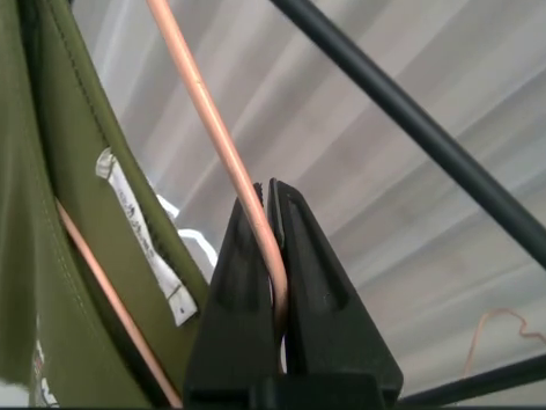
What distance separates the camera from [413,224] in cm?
112.1

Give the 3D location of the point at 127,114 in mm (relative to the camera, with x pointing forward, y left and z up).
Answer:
(1386, 560, 351)

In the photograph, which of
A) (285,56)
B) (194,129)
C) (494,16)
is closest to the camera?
(494,16)

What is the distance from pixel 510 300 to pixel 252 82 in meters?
0.97

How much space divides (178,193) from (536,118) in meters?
1.16

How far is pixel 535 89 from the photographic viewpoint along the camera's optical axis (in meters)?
0.86

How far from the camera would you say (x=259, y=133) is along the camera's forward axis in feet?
4.04

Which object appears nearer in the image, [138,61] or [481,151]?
[481,151]

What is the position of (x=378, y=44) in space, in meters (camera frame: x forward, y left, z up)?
(0.952, -0.260, 0.398)

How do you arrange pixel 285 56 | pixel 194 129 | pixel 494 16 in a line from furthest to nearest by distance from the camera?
pixel 194 129 > pixel 285 56 > pixel 494 16

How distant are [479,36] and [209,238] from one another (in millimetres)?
1074

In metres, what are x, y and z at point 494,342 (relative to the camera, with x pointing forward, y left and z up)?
(1.168, -0.651, -0.405)

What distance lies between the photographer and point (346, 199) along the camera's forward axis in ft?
3.90

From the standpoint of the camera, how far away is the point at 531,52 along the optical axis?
2.724 ft

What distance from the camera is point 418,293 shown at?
121.0cm

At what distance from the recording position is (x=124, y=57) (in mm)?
1308

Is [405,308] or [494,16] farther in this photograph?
[405,308]

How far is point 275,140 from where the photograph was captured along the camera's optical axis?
3.993 ft

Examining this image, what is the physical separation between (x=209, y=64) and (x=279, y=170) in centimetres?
41.6

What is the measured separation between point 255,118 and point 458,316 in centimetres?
87.3

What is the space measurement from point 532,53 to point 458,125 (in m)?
0.20

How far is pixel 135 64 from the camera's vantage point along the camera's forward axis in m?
1.29

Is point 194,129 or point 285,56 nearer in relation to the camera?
point 285,56
